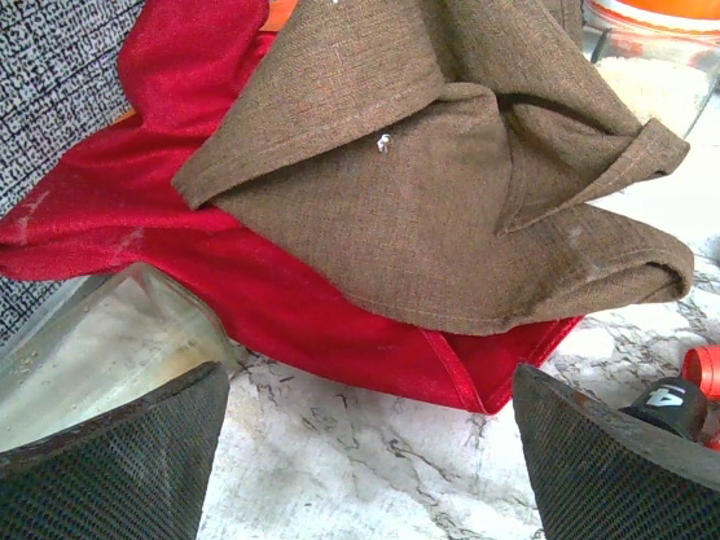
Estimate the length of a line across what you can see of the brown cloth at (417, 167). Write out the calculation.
Actual size ~ 24.1 cm
Edges: (184, 167), (676, 167)
Size in the image = 676 - 184 = 492 px
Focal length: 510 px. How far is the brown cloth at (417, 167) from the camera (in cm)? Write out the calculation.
Distance = focal length * actual size / size in the image = 510 * 24.1 / 492 = 25.0 cm
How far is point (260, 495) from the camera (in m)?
0.210
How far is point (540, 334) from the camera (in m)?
0.255
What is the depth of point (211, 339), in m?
0.214
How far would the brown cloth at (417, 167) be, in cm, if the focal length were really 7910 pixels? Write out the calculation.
Distance = focal length * actual size / size in the image = 7910 * 24.1 / 492 = 387.5 cm
